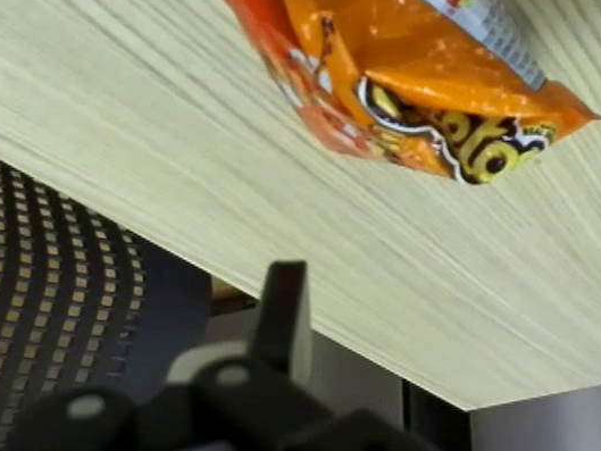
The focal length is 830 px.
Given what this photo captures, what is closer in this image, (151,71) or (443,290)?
(151,71)

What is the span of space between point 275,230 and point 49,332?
0.882ft

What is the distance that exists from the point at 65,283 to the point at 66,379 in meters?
0.07

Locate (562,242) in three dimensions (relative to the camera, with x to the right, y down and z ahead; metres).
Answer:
(0.130, 0.008, 0.400)

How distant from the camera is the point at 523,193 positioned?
0.36 meters

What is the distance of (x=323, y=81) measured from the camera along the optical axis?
0.22m

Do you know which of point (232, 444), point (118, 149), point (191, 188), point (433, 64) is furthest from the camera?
point (191, 188)

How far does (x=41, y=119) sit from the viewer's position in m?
0.33

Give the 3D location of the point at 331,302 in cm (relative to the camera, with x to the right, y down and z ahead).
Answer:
(1.8, 4.3, 46.9)

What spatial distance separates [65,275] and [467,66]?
467 mm

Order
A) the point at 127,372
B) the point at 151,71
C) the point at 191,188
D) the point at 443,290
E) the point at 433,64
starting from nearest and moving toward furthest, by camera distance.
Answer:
the point at 433,64 < the point at 151,71 < the point at 191,188 < the point at 443,290 < the point at 127,372

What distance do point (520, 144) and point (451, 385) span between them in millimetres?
383

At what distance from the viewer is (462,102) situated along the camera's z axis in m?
0.21

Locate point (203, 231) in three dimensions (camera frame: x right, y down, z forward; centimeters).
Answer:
(-4.5, 0.2, 40.3)

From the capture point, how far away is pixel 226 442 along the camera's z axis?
0.11 meters

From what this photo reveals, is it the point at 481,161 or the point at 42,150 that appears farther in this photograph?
the point at 42,150

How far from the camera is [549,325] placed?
1.610 ft

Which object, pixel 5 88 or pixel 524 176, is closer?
pixel 5 88

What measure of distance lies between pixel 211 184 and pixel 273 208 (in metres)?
0.03

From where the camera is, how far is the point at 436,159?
22.8 centimetres

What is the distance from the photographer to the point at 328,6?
206mm

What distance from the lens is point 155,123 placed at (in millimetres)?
329

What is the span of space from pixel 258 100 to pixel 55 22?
0.08 m
